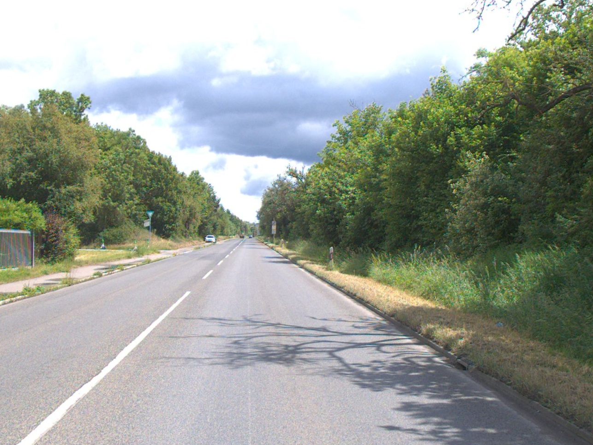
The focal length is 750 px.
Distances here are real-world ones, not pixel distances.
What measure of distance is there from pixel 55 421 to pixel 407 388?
3.57 metres

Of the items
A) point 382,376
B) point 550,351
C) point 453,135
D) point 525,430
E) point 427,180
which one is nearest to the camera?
point 525,430

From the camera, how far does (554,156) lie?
67.1ft

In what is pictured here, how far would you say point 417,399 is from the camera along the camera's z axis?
7122mm

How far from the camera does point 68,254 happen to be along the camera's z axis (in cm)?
3697

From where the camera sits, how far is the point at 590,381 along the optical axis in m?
7.49

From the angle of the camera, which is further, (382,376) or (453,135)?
(453,135)

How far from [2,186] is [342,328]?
27959 millimetres

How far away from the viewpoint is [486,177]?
78.0 feet

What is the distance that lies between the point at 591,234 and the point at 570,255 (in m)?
1.08

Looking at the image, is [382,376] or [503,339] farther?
[503,339]

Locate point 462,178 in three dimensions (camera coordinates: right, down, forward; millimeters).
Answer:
(5452, -1371, 24842)

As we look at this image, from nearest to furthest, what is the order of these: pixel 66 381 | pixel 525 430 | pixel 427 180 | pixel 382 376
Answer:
1. pixel 525 430
2. pixel 66 381
3. pixel 382 376
4. pixel 427 180

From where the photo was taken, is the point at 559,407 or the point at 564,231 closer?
the point at 559,407

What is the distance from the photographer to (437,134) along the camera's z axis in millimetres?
28728

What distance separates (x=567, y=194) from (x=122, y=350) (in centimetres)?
1388

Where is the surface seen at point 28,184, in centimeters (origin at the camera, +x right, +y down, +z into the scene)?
(-1354, -181, 3713)

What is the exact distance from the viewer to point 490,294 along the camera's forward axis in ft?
56.6

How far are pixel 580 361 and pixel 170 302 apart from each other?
391 inches

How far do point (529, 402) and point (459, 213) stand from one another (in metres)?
19.0

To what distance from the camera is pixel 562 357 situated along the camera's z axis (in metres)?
9.29

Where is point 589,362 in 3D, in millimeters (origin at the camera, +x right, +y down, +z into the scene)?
(3669, 1673, 9489)

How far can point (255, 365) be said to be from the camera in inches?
349
